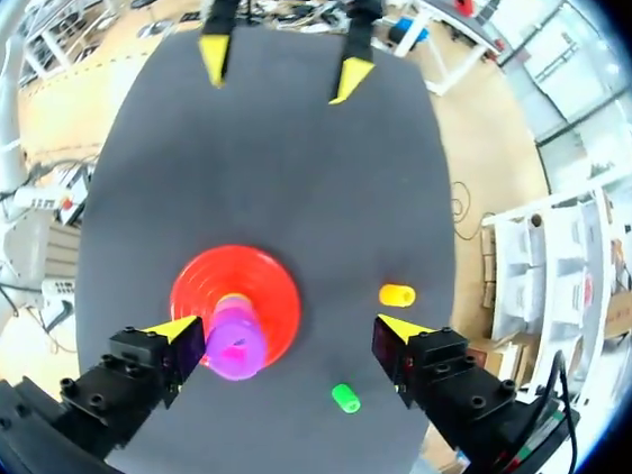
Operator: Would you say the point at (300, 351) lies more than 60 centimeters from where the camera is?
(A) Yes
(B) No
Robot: (B) No
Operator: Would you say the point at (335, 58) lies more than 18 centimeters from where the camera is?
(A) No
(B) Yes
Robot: (B) Yes
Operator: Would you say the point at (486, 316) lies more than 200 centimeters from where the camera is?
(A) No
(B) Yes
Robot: (A) No
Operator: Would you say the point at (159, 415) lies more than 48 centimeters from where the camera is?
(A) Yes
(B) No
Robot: (B) No
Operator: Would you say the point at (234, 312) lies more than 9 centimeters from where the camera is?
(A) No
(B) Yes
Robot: (B) Yes
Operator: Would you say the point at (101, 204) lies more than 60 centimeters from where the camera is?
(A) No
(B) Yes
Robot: (A) No
